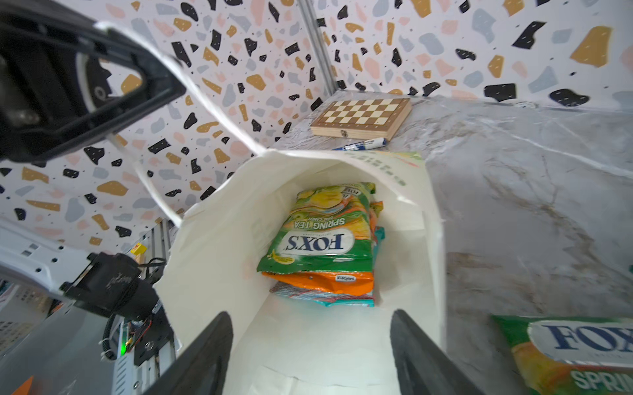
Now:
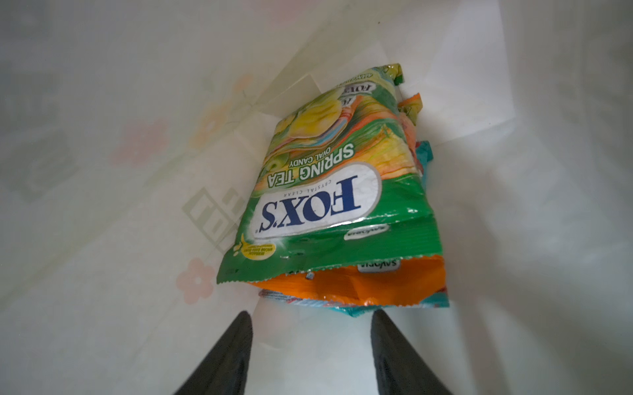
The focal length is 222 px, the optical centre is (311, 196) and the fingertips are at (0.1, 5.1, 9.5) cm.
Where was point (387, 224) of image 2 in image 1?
[353, 258]
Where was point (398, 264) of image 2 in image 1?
[354, 279]
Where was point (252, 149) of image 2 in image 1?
[283, 203]
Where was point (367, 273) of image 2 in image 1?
[339, 281]
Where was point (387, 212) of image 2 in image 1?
[354, 253]
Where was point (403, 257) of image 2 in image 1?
[357, 272]
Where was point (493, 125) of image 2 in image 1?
[415, 229]
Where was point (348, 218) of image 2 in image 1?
[336, 252]
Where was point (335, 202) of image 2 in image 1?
[331, 243]
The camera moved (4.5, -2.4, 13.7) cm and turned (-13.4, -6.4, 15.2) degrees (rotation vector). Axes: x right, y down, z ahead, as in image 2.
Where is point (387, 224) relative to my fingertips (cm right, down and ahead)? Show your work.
Same point in image 1: (353, 258)
Lens distortion: small, but non-square pixels can throw off triangulation
Estimated depth ~ 11.4 cm
Right of the camera = (x - centre x) * depth / focal length = (387 - 311) * 11.4 / 222 = 3.9 cm
Down from the camera = (y - centre y) * depth / focal length = (224 - 196) * 11.4 / 222 = 1.4 cm
Offset = (right, down, depth) - fingertips = (3.9, 1.4, 11.4) - (0.1, 5.1, 9.5) = (3.8, -3.7, 1.9) cm
Between the fingers? no
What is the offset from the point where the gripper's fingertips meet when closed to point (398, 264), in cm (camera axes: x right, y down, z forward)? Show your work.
Same point in image 1: (354, 279)
Lens distortion: small, but non-square pixels can throw off triangulation
Estimated depth ~ 11.5 cm
Right of the camera ~ 4.5 cm
Down from the camera ~ 3.3 cm
Offset = (right, down, depth) - fingertips = (4.5, 3.3, 11.5) - (0.1, 5.1, 9.5) = (4.4, -1.8, 2.0) cm
Between the fingers? no
